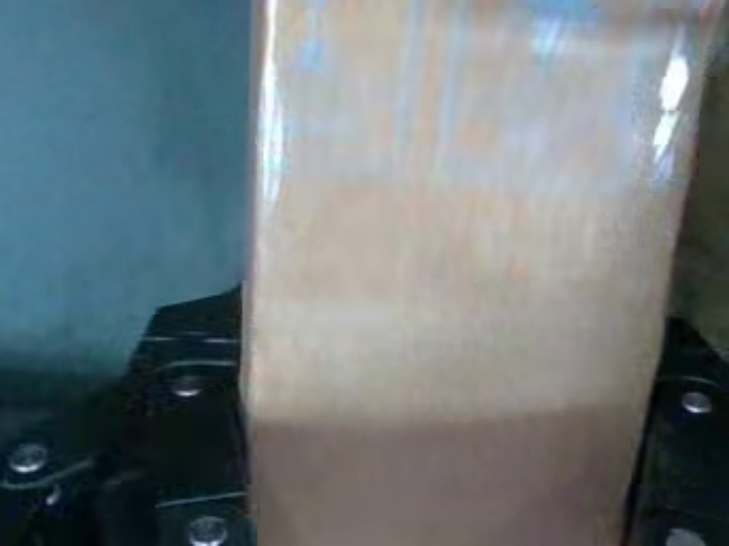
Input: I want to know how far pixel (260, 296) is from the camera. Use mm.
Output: 112
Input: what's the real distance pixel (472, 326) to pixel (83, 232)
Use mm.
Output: 178
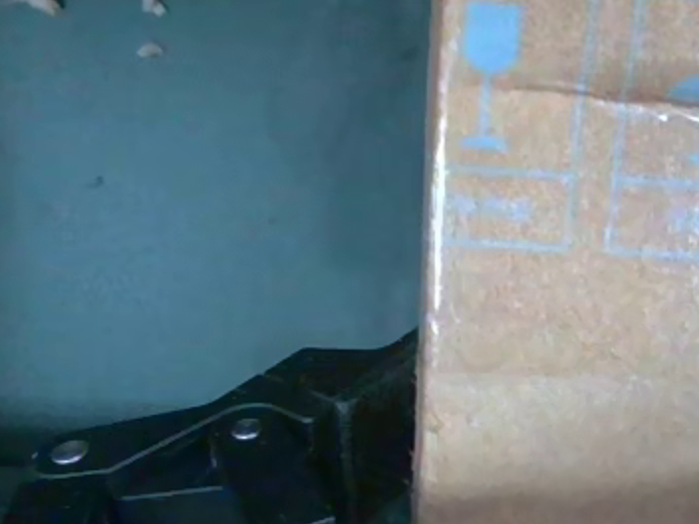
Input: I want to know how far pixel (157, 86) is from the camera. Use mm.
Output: 284
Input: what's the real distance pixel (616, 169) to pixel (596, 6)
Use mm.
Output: 19
